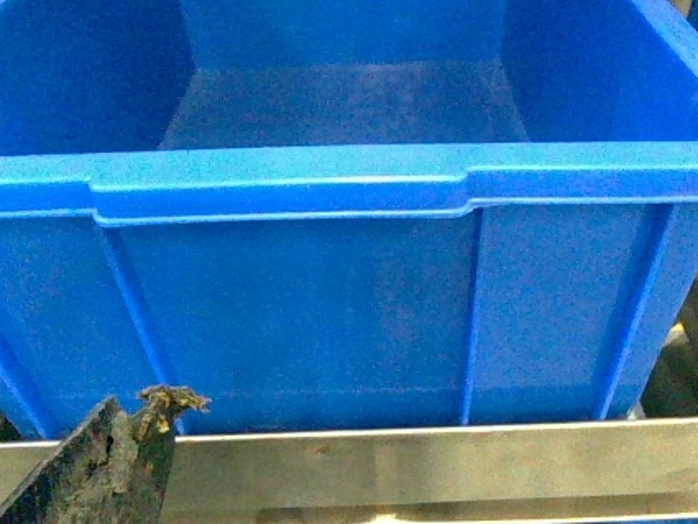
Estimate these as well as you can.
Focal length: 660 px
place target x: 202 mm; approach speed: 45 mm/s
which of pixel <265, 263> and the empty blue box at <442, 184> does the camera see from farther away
Farther: pixel <265, 263>
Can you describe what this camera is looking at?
A large plastic container with a thick rim and ribbed sides fills most of the view, and no contents are visible inside it. A pale, metallic-looking bar runs across the bottom of the picture in front of it. At the lower left, a dark, worn piece with a ragged, brownish tip pokes up into the frame.
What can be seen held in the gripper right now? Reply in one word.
Nothing
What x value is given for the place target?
The place target's x value is 202 mm.
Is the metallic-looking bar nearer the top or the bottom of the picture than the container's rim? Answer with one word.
Bottom
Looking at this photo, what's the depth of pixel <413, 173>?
204 mm.
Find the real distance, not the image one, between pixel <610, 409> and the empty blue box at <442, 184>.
Straight line: 167 mm.
